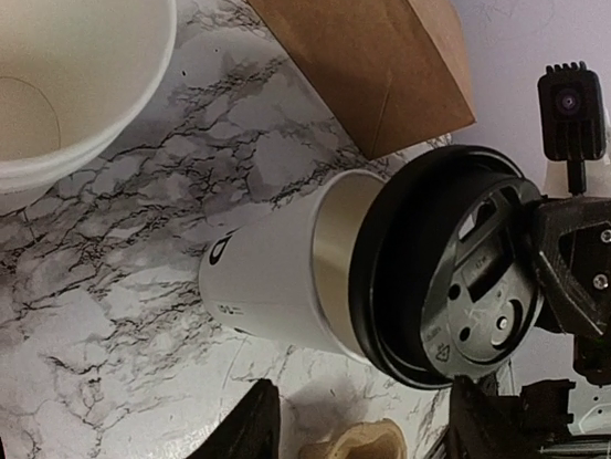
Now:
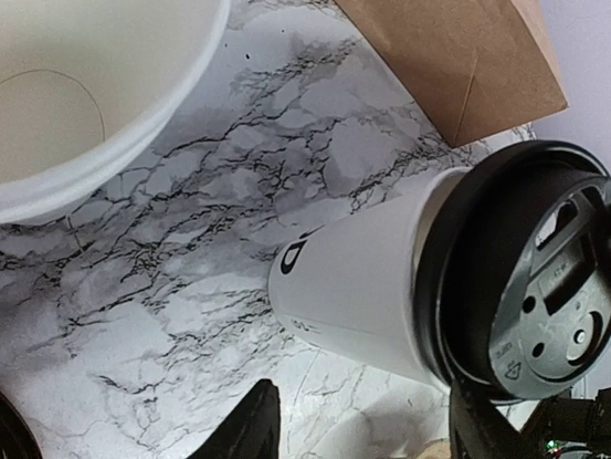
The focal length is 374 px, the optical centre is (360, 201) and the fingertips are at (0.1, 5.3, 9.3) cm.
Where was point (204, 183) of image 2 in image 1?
[143, 185]
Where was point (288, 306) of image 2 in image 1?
[216, 293]
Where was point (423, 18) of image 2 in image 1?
[344, 40]
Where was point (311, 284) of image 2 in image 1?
[233, 271]
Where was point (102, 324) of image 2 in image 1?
[52, 309]
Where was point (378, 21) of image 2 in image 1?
[303, 43]
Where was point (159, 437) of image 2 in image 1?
[103, 415]
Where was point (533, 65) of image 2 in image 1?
[442, 84]
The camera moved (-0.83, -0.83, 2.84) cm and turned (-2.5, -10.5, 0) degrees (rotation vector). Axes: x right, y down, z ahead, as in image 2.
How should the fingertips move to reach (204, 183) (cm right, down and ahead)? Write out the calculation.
Match in image 1: (143, 185)
Lens distortion: too large to triangulate
Depth ≈ 17.9 cm
Right of the camera ≈ -7.9 cm
Down from the camera ≈ -0.9 cm
From the fingertips = (right, down, depth) - fingertips = (-7.9, -0.9, 17.9) - (0.1, 5.3, 9.3) = (-8.0, -6.2, 8.6) cm
Between the fingers? no
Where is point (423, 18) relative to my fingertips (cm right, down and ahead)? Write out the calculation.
Match in image 1: (344, 40)
Lens distortion: too large to triangulate
Depth ≈ 25.8 cm
Right of the camera ≈ 4.8 cm
Down from the camera ≈ -13.8 cm
From the fingertips = (right, down, depth) - fingertips = (4.8, -13.8, 25.8) - (0.1, 5.3, 9.3) = (4.7, -19.1, 16.5) cm
Between the fingers? no
